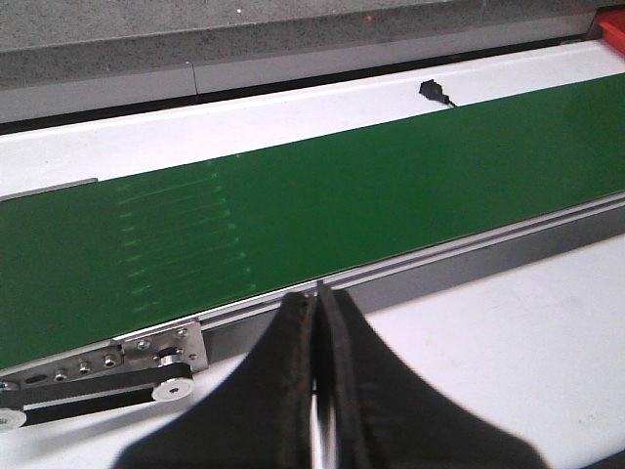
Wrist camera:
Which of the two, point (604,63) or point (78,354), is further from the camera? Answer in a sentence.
Checking point (604,63) against point (78,354), the farther from the camera turns out to be point (604,63).
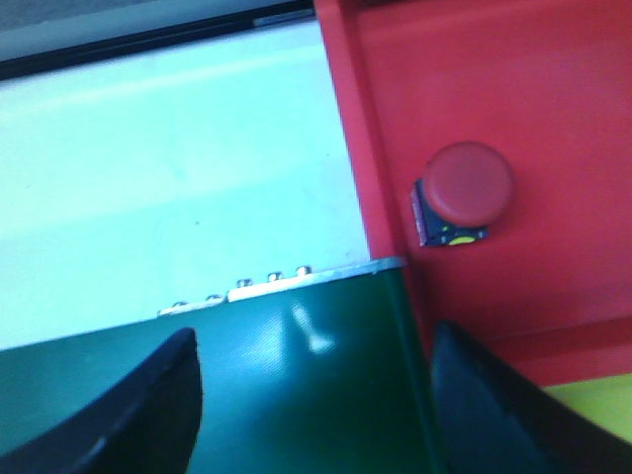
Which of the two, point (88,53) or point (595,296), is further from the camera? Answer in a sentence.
Checking point (88,53) against point (595,296), the farther from the camera turns out to be point (88,53).
